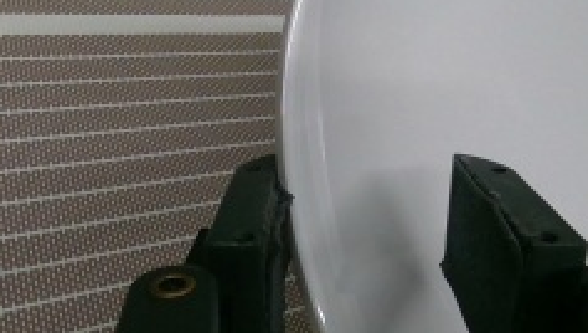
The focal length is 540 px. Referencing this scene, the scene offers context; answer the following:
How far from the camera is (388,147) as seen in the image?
11.7cm

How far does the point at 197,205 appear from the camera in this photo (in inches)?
8.87

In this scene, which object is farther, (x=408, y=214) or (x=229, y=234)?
(x=408, y=214)

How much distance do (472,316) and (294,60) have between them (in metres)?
0.054

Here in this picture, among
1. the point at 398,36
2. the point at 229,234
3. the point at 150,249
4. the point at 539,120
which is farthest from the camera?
the point at 150,249

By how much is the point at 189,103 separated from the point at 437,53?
135 millimetres

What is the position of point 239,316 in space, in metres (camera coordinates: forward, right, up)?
(0.076, -0.008, -0.021)

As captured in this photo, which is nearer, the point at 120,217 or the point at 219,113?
the point at 120,217

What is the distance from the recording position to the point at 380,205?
0.106 m

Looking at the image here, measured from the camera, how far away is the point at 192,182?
22.9 centimetres

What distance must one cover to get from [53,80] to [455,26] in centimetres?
16.5

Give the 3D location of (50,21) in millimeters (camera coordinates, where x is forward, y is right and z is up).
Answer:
(240, -105, 63)

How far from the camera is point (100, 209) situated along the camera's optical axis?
21.0 centimetres

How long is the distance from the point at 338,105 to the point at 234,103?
0.494 ft

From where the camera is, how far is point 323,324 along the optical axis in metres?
0.085

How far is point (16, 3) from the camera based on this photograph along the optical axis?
0.782ft

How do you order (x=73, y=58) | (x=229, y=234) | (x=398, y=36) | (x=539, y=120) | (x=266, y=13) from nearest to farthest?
(x=229, y=234)
(x=398, y=36)
(x=539, y=120)
(x=73, y=58)
(x=266, y=13)

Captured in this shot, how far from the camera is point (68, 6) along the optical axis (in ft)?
0.811

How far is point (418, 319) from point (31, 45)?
20.5 centimetres

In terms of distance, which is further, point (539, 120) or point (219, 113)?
point (219, 113)

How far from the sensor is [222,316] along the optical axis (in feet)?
0.246

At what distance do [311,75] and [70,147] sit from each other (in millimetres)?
147

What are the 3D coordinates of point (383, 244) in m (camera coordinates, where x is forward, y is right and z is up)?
(0.101, 0.017, -0.015)
